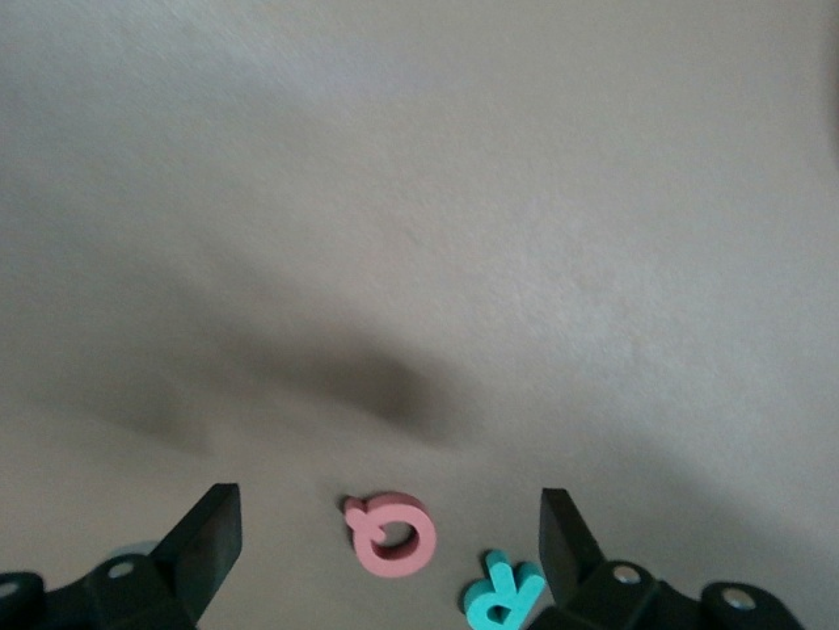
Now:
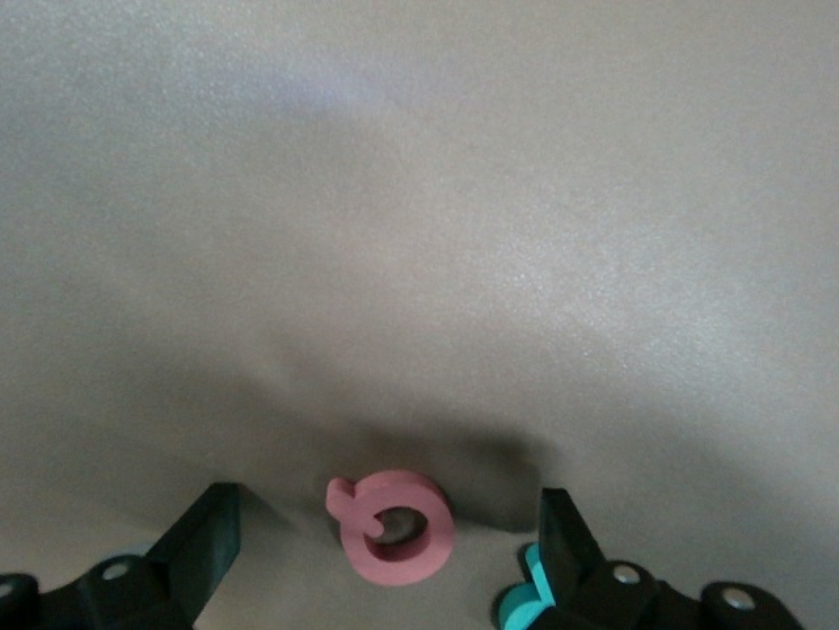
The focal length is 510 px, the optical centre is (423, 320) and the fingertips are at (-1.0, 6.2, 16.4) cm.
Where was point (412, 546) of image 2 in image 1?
[404, 549]
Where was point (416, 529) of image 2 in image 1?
[408, 537]
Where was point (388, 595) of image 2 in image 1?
[384, 584]
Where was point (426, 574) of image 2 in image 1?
[414, 570]
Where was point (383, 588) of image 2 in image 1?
[381, 579]
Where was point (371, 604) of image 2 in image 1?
[371, 590]
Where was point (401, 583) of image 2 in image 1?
[395, 576]
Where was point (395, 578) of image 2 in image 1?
[390, 572]
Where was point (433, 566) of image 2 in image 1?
[419, 564]
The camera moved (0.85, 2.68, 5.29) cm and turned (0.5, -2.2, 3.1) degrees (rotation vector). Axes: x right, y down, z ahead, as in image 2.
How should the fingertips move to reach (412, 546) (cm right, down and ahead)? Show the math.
In image 1: (404, 549)
Lens distortion: small
With the camera's turn undone = (404, 549) rotated by (-0.5, 2.2, -3.1) degrees = (436, 554)
Parallax in x = 436 - 412 = 24 px
Pixels from centre = 436 - 423 = 13 px
Depth = (focal length * move right - pixels from centre * move ahead) / parallax = (510 * 0.85 - 13 * 5.29) / 24 = (433.5 - 68.77) / 24 = 364.73 / 24 = 15.2 cm
Right of the camera = (x - centre x) * depth / focal length = (412 - 423) * 15.2 / 510 = -0.3 cm
Down from the camera = (y - centre y) * depth / focal length = (546 - 320) * 15.2 / 510 = 6.7 cm
Offset = (right, down, depth) - fingertips = (-0.3, 6.7, 15.2) - (-1.0, 6.2, 16.4) = (0.7, 0.5, -1.2) cm
Between the fingers? yes
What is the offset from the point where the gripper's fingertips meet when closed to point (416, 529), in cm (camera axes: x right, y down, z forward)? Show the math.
In image 1: (408, 537)
Lens distortion: small
With the camera's turn undone = (408, 537) rotated by (-0.5, 2.2, -3.1) degrees = (439, 542)
Parallax in x = 439 - 416 = 23 px
Pixels from centre = 439 - 423 = 16 px
Depth = (focal length * move right - pixels from centre * move ahead) / parallax = (510 * 0.85 - 16 * 5.29) / 23 = (433.5 - 84.64) / 23 = 348.86 / 23 = 15.2 cm
Right of the camera = (x - centre x) * depth / focal length = (416 - 423) * 15.2 / 510 = -0.2 cm
Down from the camera = (y - centre y) * depth / focal length = (529 - 320) * 15.2 / 510 = 6.2 cm
Offset = (right, down, depth) - fingertips = (-0.2, 6.2, 15.2) - (-1.0, 6.2, 16.4) = (0.8, 0.0, -1.2) cm
Between the fingers? yes
